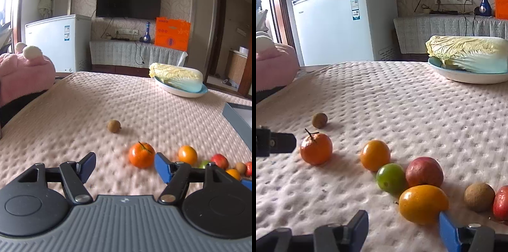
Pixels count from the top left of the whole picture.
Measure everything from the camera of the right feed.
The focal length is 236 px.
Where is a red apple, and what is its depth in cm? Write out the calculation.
Location: (424, 172)
Opposite edges: (405, 171), (442, 172)
Size in the image = sqrt((442 - 405)**2 + (172 - 171)**2) = 37 px
Real size ~ 3.2 cm
Depth = focal length * real size / size in the image = 236 * 3.2 / 37 = 20.4 cm
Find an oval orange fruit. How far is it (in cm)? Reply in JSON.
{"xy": [423, 204], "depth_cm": 17.1}
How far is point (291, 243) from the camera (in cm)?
7.6
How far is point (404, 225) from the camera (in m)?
0.188
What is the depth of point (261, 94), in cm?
46.4
